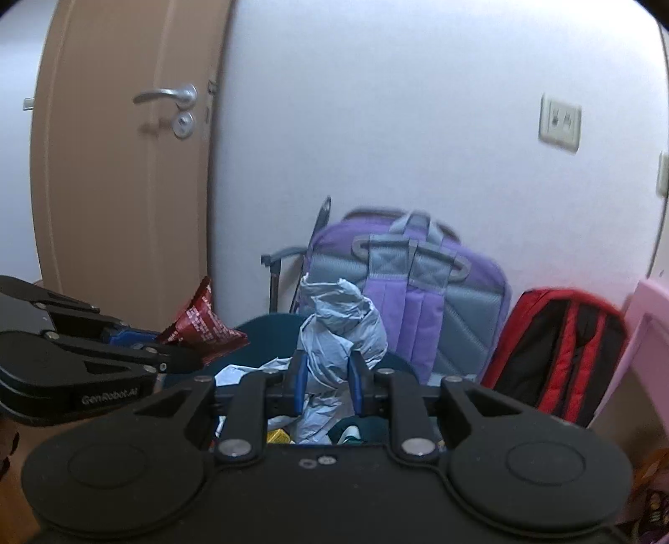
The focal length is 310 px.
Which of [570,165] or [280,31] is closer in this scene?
[570,165]

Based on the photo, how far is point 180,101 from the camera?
1.702 ft

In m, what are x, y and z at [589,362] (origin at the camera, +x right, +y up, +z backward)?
(0.482, -0.143, -0.415)

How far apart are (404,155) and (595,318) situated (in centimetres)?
47.4

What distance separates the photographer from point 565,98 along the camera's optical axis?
368 mm

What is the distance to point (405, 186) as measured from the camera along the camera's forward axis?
55.3 cm

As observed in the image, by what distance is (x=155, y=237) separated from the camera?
67.3 cm

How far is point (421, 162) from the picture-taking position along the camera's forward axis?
1.728ft

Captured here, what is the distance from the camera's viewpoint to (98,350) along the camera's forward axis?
11.3cm

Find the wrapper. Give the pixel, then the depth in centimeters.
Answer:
(200,327), 18.7 centimeters

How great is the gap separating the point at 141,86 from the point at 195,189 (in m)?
0.318

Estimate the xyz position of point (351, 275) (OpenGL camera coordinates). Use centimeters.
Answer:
(2.9, 1.3, -42.0)

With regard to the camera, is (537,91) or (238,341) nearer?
(238,341)

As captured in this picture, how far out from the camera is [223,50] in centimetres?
56.9

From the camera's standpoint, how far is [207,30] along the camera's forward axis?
0.470 metres

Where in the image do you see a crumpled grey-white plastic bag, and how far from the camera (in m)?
[338, 330], 0.150 m

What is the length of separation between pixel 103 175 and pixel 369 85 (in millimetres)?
696

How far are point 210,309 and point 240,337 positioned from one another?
3.4cm

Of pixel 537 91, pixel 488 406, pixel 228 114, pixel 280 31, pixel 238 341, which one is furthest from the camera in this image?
pixel 228 114
